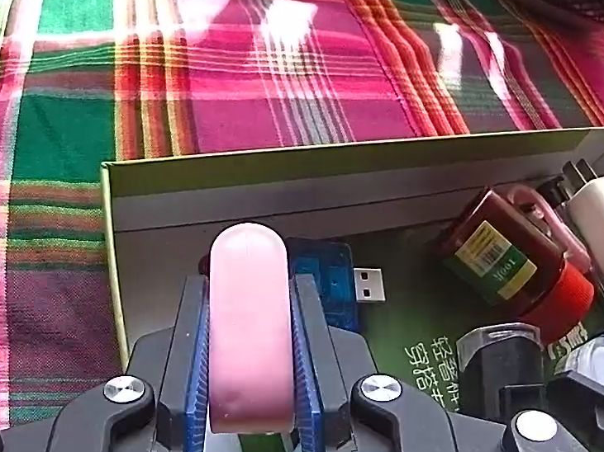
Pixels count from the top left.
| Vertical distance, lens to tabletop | 14.4 centimeters |
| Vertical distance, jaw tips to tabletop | 2.3 centimeters |
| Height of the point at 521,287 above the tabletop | 2.5 centimeters |
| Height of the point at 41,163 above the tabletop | 0.0 centimeters |
